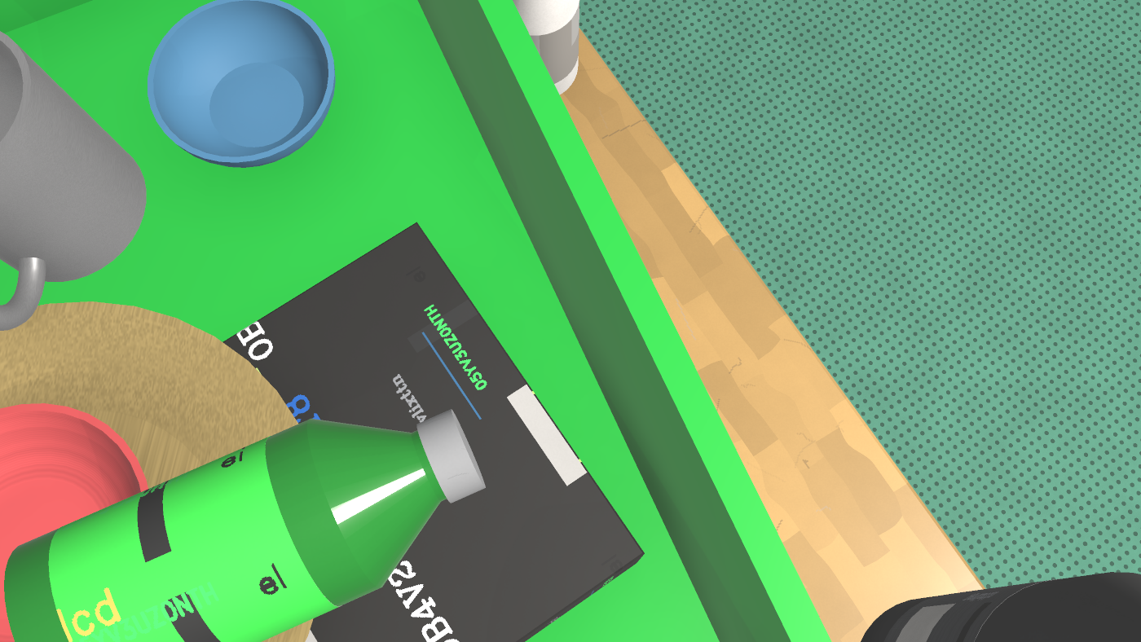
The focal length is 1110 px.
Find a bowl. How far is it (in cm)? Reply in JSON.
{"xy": [242, 81], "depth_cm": 58.6}
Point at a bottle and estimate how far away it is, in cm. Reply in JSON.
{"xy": [243, 538], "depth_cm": 35.0}
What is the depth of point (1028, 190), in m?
1.34
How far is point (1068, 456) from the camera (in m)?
1.25
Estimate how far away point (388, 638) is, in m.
0.45
